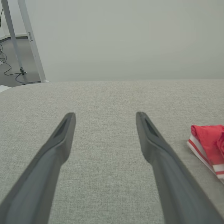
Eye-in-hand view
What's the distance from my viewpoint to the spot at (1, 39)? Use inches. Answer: 80.1 inches
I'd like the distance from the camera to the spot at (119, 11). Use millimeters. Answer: 472 millimeters
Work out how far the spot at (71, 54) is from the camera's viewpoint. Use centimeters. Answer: 56.5 centimeters
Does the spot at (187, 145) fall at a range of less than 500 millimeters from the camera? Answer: yep
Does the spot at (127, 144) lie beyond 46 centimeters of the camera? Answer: nope
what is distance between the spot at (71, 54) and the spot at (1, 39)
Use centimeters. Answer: 224.7 centimeters
